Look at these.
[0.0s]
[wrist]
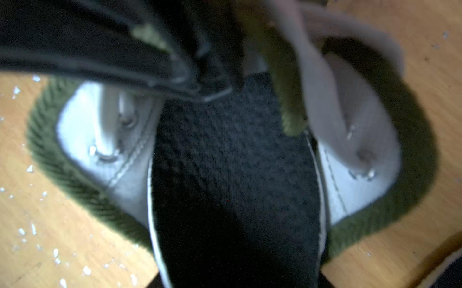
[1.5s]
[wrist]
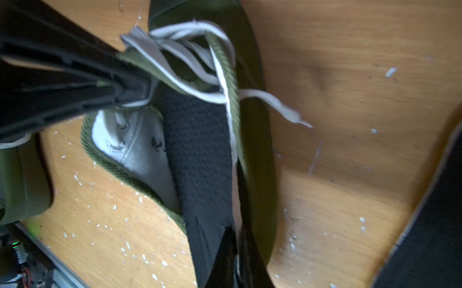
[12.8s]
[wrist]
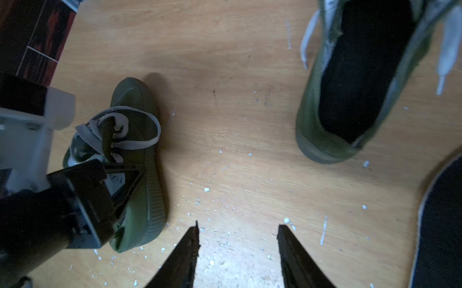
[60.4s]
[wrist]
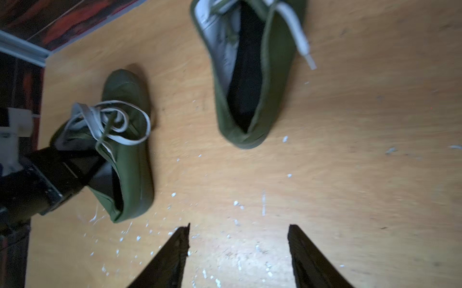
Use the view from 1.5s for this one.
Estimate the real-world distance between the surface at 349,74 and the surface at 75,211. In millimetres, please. ~441 millimeters.
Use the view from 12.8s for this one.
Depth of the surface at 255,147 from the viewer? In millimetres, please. ~231 millimeters.
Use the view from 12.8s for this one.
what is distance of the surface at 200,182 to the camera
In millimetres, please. ~248 millimeters.
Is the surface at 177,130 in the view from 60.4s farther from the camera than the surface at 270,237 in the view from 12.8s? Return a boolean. True
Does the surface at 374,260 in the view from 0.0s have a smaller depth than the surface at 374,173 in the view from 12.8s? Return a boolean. True
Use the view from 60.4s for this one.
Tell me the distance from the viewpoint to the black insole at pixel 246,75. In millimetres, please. ~220 millimeters.
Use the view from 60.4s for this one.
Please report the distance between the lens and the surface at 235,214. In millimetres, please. ~235 millimeters.
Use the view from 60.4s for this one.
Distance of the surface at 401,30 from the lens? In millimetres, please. ~178 millimeters.
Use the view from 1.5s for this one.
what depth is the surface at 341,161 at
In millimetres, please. ~142 millimeters.
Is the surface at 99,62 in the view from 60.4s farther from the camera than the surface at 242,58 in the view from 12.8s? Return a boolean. True
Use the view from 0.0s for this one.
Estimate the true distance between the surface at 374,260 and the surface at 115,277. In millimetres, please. ~234 millimeters.
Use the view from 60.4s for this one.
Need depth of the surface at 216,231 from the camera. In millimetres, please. ~245 millimeters.
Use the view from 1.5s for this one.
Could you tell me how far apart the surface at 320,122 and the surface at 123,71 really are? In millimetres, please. ~150 millimeters.
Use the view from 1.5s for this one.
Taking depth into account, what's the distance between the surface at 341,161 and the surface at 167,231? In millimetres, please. ~218 millimeters.
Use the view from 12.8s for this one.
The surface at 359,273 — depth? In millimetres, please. ~169 millimeters.
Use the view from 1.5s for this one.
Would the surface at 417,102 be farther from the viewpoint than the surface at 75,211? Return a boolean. False
